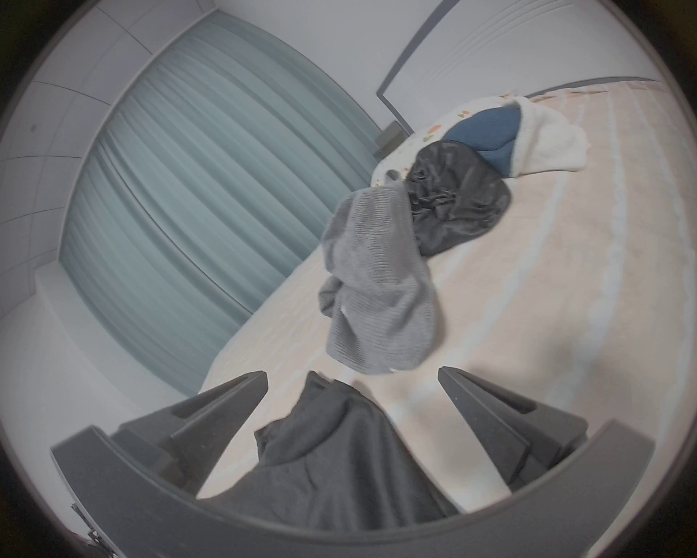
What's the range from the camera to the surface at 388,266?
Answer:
160 millimetres
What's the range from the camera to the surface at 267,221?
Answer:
1209 millimetres
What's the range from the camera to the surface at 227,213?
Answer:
1131 millimetres
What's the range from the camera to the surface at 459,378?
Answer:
72 millimetres
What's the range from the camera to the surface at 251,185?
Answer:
1110 millimetres
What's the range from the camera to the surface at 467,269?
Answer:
175 millimetres
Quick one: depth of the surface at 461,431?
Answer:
84 millimetres
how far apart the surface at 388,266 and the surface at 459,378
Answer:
106 millimetres
